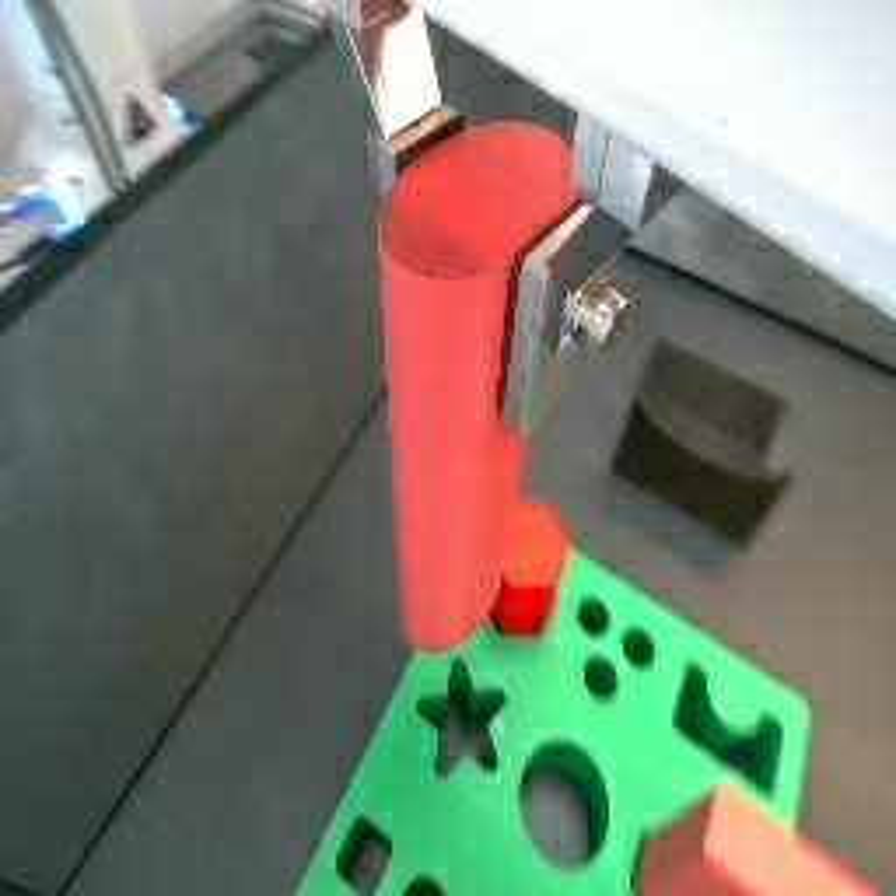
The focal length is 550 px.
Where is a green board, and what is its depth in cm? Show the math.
Position in the image: (624, 701)
Edge pixels: (383, 724), (806, 724)
Size in pixels = 806 − 383 = 423 px
Physical size ≈ 26.3 cm
Distance from the camera = focal length × physical size ÷ size in pixels = 550 × 26.3 ÷ 423 = 34.2 cm
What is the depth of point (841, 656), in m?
0.408
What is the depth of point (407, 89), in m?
0.141
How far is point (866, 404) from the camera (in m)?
0.519
